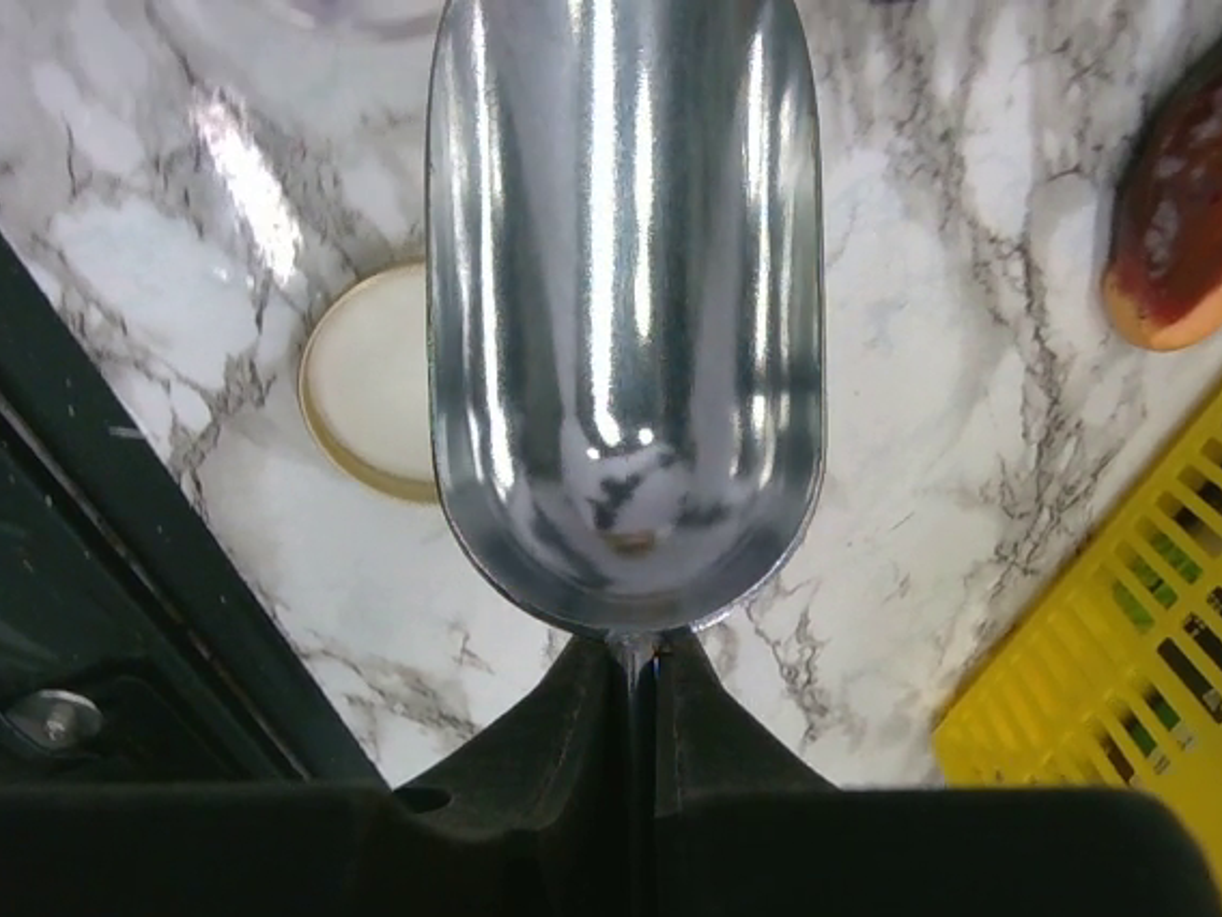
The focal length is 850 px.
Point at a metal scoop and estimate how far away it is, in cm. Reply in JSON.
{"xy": [622, 184], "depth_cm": 12.7}
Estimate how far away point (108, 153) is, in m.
0.215
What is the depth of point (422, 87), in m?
0.224
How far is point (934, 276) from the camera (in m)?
0.300
